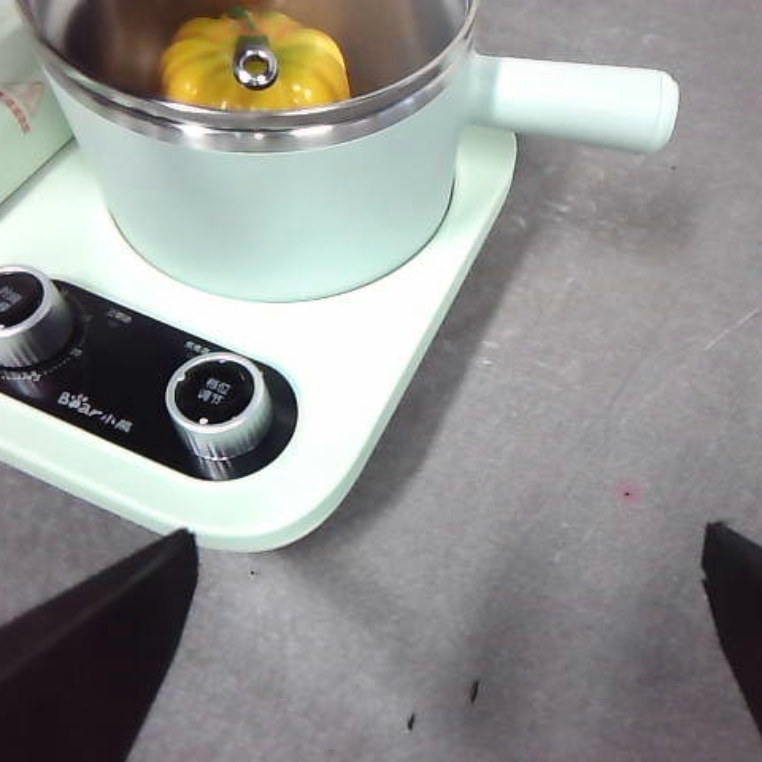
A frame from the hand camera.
| sideways alignment to the steamer located at <281, 208> (millimetres; count right as positive) | -60 |
| sideways alignment to the yellow-orange pumpkin located at <202, 72> (millimetres; positive means right) | -98 |
| jaw tips to the steamer located at <281, 208> forward along the tool axis (millimetres) | 151 |
